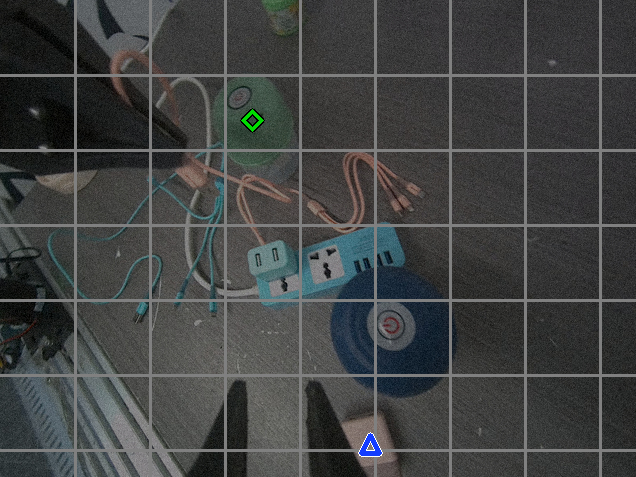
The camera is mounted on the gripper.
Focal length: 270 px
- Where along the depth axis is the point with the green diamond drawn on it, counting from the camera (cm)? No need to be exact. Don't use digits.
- twenty-seven centimetres
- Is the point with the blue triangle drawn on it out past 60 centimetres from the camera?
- no
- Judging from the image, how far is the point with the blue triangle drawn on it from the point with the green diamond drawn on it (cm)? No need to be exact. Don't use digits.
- thirty centimetres
